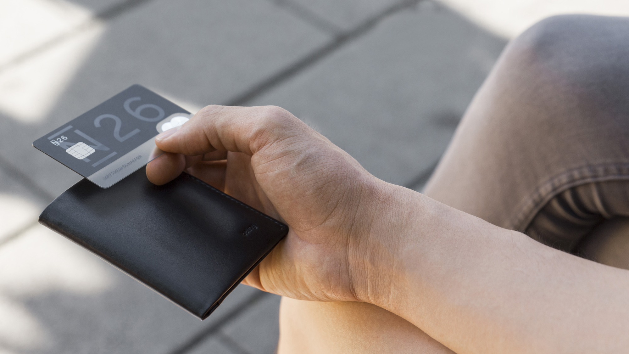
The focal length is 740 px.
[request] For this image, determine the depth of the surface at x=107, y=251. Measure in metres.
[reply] 0.30 metres
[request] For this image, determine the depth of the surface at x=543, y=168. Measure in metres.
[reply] 0.32 metres
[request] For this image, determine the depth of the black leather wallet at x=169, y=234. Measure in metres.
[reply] 0.31 metres
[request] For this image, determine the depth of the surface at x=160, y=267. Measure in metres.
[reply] 0.30 metres
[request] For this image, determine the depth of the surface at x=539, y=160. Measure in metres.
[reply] 0.33 metres
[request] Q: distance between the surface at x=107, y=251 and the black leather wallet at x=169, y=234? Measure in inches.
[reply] 1 inch
